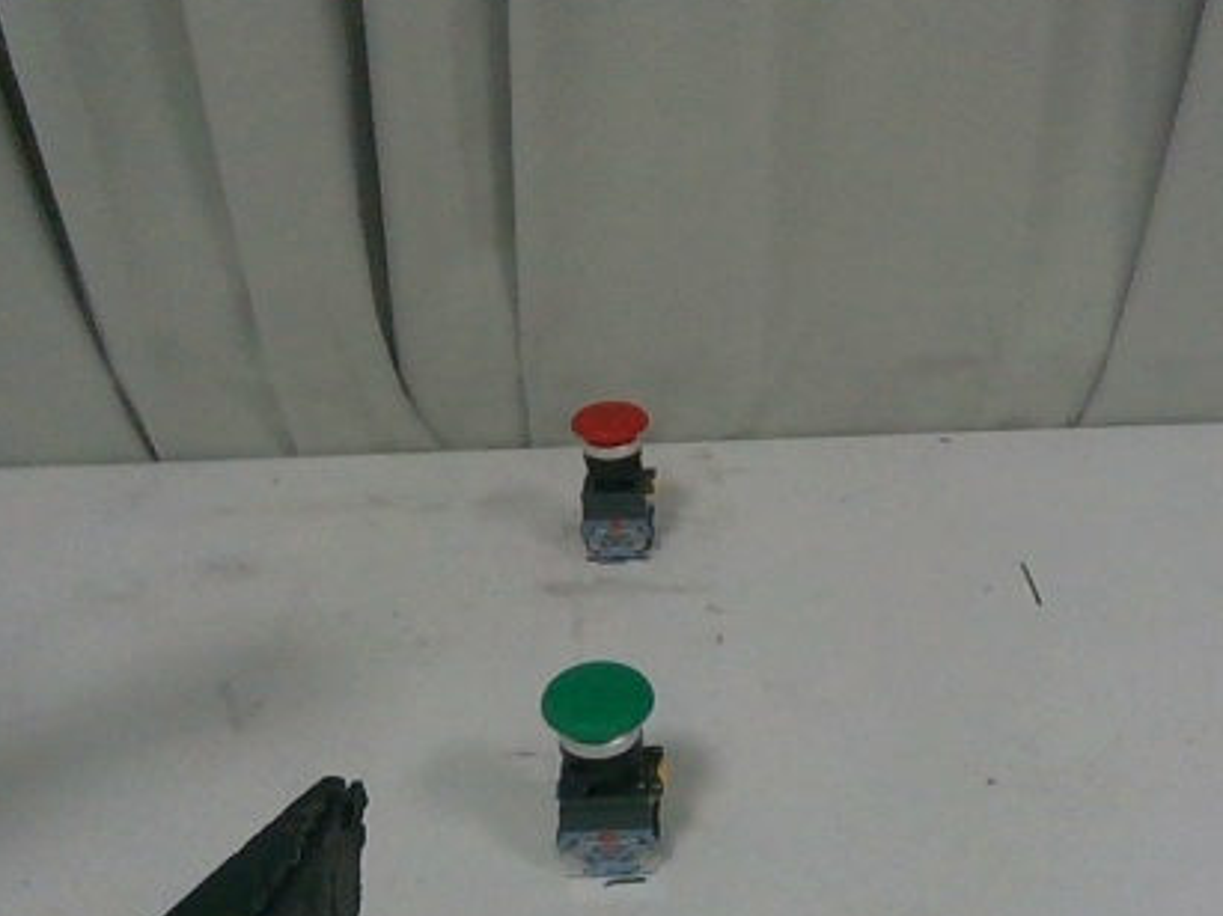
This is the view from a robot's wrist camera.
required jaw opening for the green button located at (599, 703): 35 mm.
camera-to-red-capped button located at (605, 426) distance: 580 mm.
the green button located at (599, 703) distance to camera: 396 mm.
